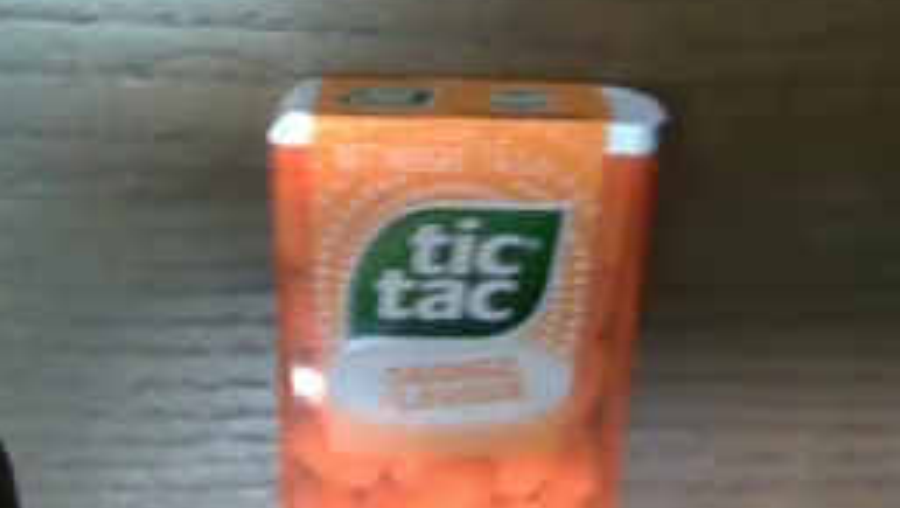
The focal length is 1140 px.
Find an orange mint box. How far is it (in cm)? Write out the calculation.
Position in the image: (464, 187)
Opposite edges: (281, 362), (628, 362)
Span in the image = 628 - 281 = 347 px
Physical span: about 3.6 cm
Distance from the camera = focal length * physical span / span in the image = 1140 * 3.6 / 347 = 11.8 cm
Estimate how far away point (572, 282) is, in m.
0.115
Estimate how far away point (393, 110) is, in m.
0.113
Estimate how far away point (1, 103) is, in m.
0.124
